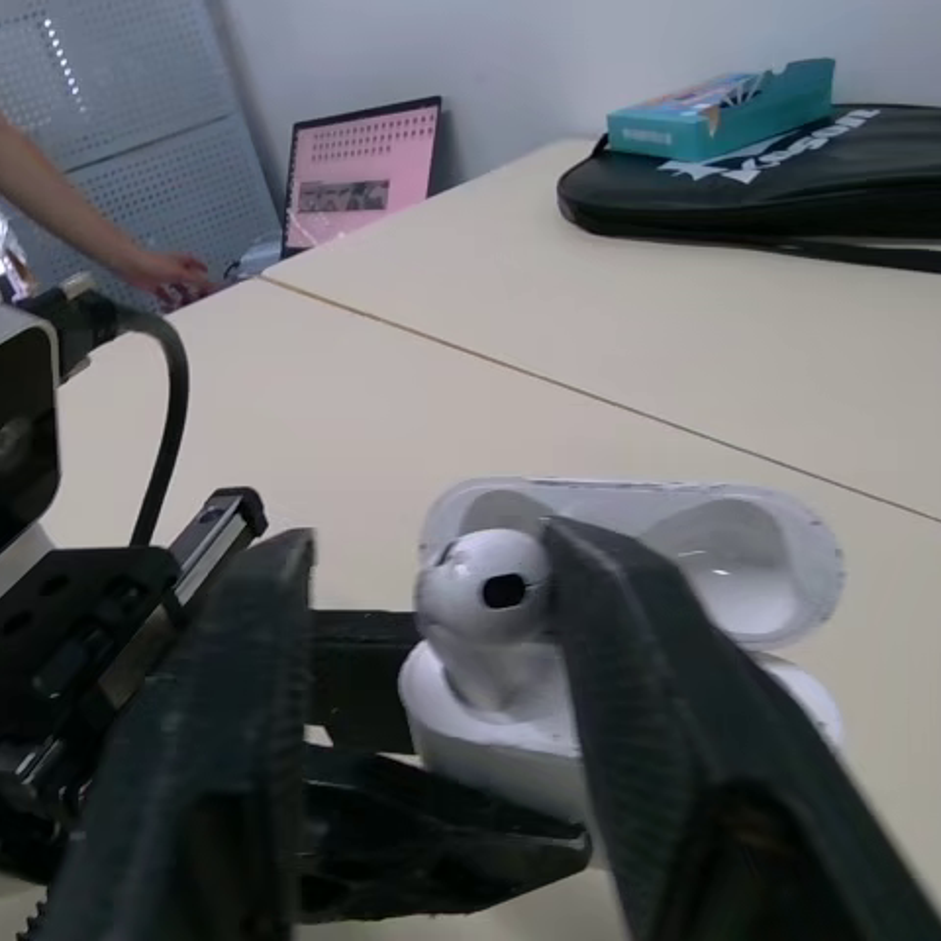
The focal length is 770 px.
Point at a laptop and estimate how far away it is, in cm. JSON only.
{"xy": [361, 165], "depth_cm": 104.0}
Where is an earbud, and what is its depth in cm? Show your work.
Position in the image: (485, 589)
Opposite edges: (416, 611), (543, 624)
Span in pixels = √((543 − 416)² + (624 − 611)²) = 128 px
Real span ≈ 1.6 cm
Distance = focal length × real span / span in pixels = 770 × 1.6 / 128 = 9.6 cm
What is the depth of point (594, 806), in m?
0.079
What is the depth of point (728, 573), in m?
0.103
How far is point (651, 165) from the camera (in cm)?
58.2
